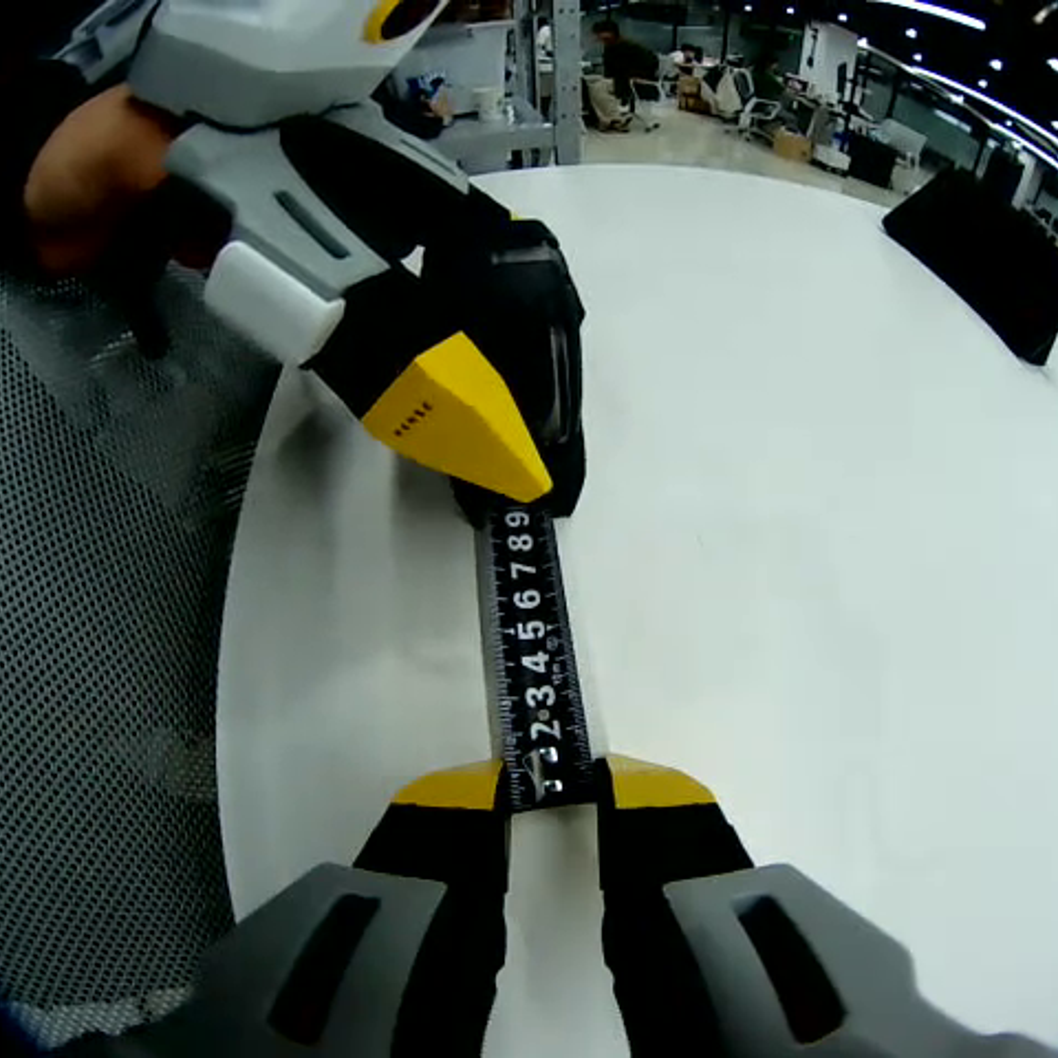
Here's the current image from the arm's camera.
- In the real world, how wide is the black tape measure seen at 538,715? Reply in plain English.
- I'd put it at 1.0 inches.
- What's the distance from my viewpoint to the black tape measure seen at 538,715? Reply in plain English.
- Somewhere near 4.8 inches.
